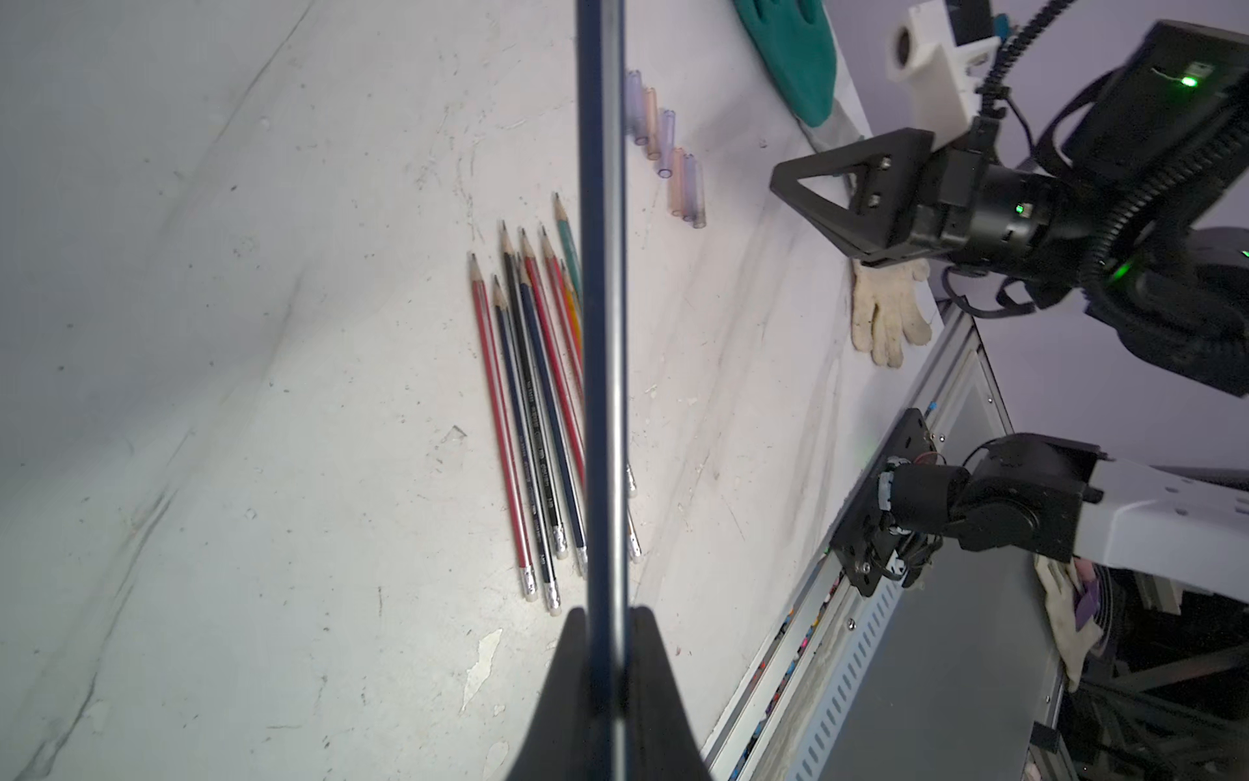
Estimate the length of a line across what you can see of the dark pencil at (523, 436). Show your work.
Actual span ~ 18.6 cm
Edge pixels: (497, 277), (554, 614)
Span in pixels = sqrt((554 - 497)**2 + (614 - 277)**2) = 342 px
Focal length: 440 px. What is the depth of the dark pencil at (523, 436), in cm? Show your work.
Depth = focal length * actual span / span in pixels = 440 * 18.6 / 342 = 23.9 cm
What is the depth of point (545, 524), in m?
0.256
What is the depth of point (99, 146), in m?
0.175
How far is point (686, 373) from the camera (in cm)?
32.7
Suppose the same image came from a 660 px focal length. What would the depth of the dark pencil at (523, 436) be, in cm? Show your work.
Depth = focal length * actual span / span in pixels = 660 * 18.6 / 342 = 35.9 cm
